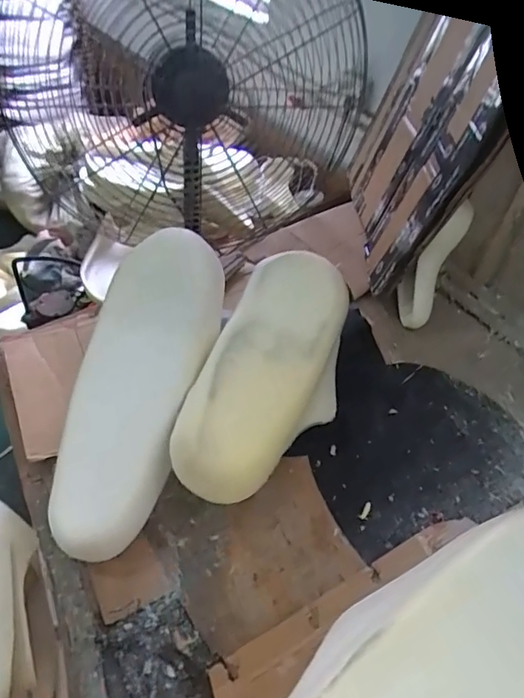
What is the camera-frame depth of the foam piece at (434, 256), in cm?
90.1
